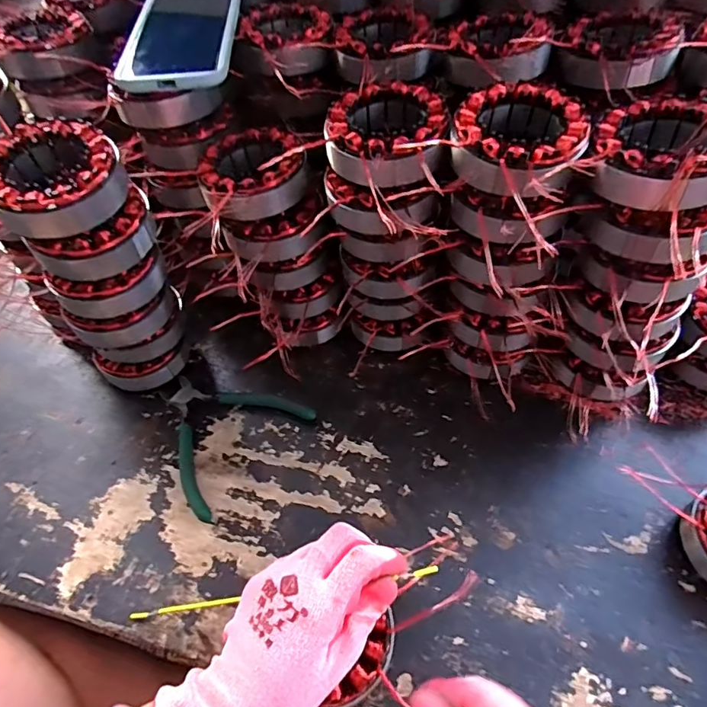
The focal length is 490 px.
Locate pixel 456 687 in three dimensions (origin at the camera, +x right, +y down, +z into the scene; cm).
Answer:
(6.0, 19.5, 28.2)

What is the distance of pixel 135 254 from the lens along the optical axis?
1.195 ft

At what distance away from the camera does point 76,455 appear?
45.2 cm

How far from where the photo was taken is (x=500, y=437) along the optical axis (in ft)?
1.451

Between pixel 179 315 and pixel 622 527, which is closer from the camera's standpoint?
pixel 622 527

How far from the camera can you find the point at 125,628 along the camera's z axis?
14.05 inches

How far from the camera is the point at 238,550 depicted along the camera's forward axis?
1.284ft

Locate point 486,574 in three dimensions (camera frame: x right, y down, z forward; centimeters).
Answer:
(10.1, 16.9, 37.2)

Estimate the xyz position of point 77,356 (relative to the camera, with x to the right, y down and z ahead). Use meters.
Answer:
(-0.299, 0.004, 0.528)

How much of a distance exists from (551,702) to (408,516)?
0.154 metres

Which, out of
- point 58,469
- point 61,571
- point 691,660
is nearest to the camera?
point 691,660

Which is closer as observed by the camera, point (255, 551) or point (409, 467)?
point (255, 551)

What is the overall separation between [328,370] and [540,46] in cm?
32.8

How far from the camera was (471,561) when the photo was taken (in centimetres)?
37.9

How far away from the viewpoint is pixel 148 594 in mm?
372

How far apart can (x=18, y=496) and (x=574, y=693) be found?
465mm

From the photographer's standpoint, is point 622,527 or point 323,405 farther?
point 323,405

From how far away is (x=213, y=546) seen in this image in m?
0.393

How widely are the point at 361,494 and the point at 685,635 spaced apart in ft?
0.820

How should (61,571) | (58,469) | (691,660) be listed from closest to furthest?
1. (691,660)
2. (61,571)
3. (58,469)

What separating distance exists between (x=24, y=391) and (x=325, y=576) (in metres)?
0.394

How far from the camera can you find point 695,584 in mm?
362

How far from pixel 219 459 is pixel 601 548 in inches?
12.85
